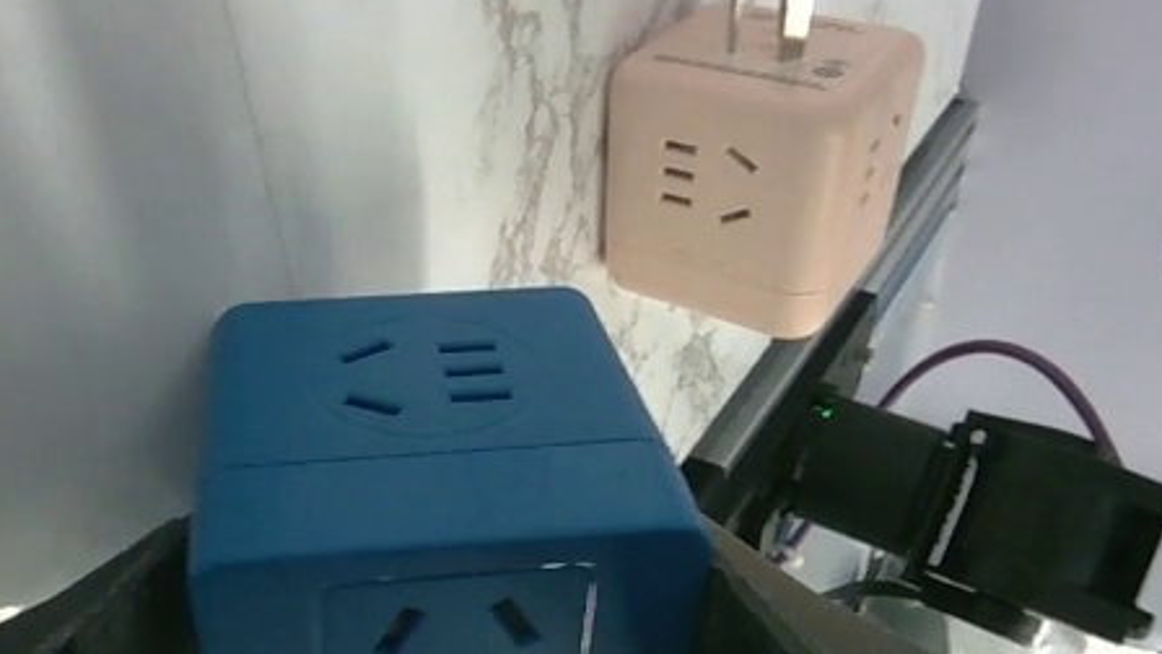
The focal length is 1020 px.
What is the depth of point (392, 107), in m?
0.173
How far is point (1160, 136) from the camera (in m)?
0.595
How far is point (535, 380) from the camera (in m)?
0.138
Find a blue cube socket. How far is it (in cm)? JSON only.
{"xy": [450, 559], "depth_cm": 11.4}
